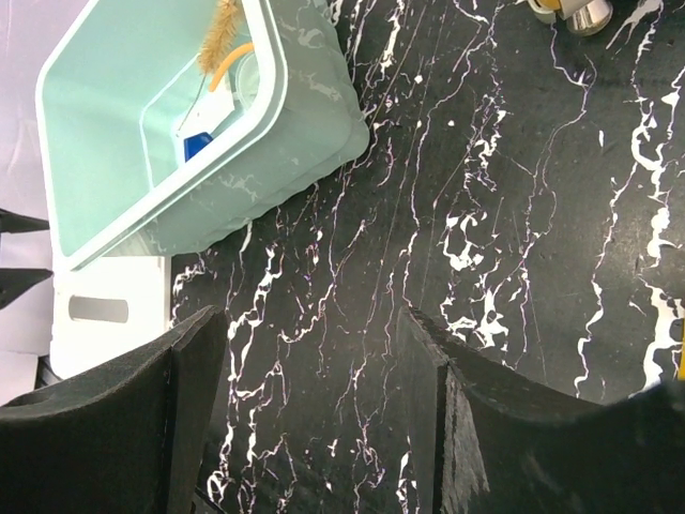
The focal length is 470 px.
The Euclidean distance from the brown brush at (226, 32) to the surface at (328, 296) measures 25.7 cm.
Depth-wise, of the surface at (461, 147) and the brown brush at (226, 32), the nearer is the surface at (461, 147).
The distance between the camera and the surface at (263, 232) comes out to 45.9 cm.
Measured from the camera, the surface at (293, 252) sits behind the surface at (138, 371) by 34.6 cm.
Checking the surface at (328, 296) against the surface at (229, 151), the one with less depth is the surface at (229, 151).
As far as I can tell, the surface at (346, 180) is 40.4 cm from the camera.
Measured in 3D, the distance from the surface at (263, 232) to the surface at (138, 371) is 37.5 cm.
